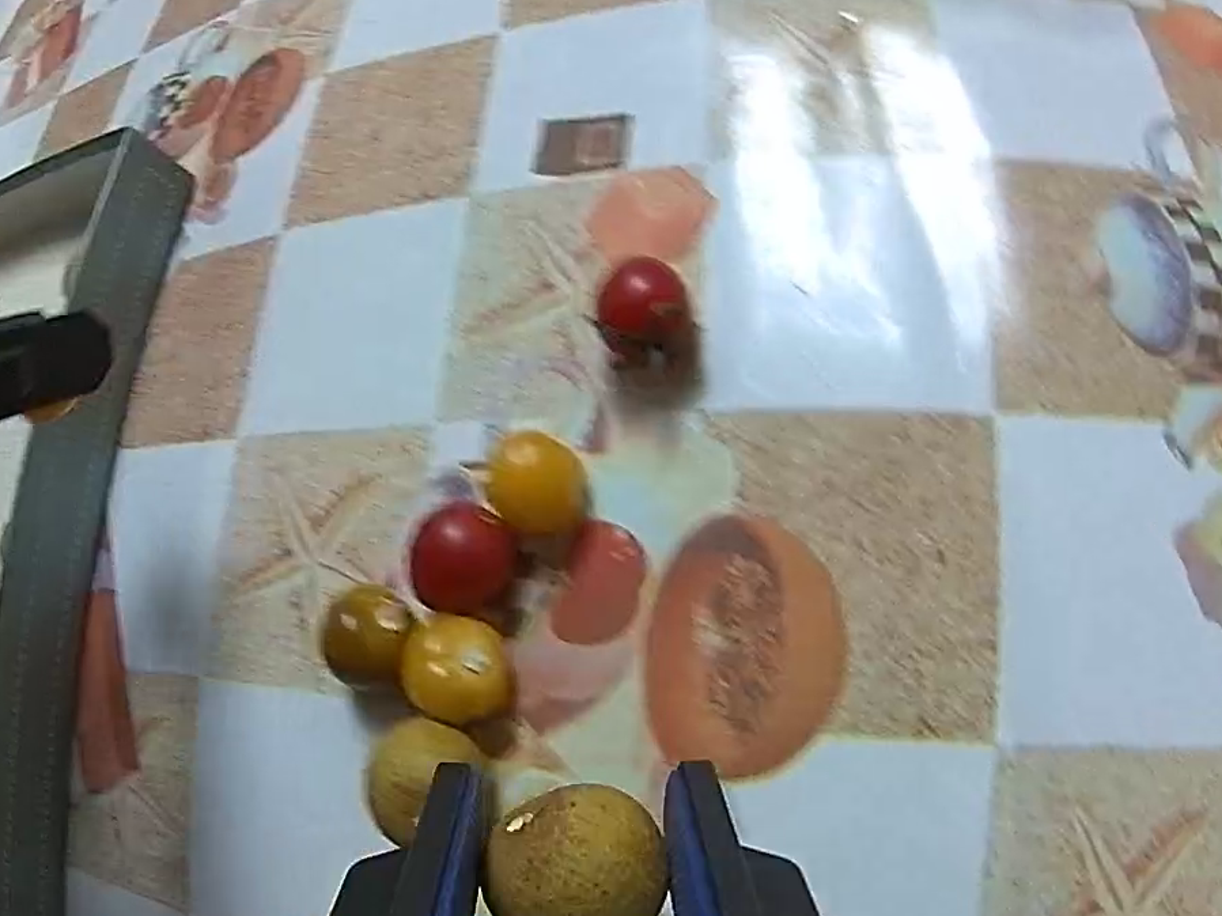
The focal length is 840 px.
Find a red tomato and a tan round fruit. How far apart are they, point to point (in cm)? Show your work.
Red tomato: at (465, 551), depth ≈ 16.9 cm
Tan round fruit: at (578, 856), depth ≈ 10.2 cm
Difference across the image ≈ 4.7 cm
Depth difference = 16.9 - 10.2 = 6.7 cm
Straight-line distance = sqrt(difference across the image^2 + depth difference^2) = sqrt(4.7^2 + 6.7^2) = 8.2 cm
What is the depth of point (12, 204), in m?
0.257
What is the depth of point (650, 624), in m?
0.171
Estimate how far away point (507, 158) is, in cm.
20.5
